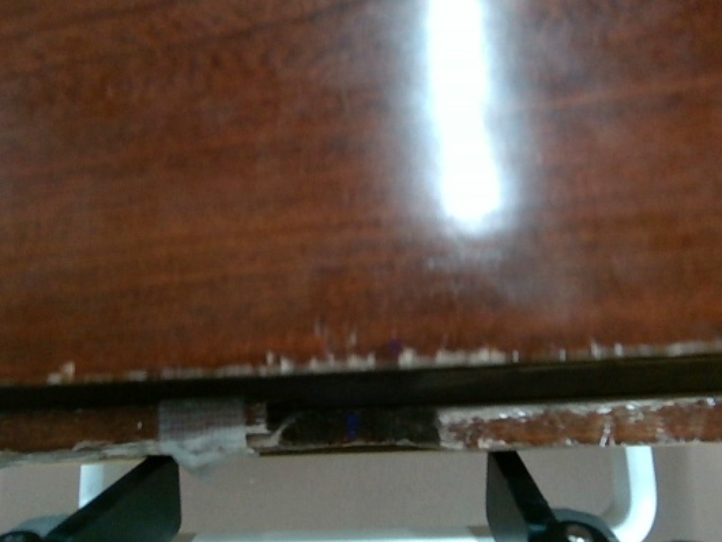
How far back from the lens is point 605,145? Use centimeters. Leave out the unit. 11.3
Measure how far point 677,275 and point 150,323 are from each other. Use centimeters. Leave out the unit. 10.8
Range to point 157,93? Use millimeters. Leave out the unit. 124
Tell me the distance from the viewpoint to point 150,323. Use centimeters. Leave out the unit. 11.0
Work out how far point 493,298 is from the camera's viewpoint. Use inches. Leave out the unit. 4.2
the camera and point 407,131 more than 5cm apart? yes
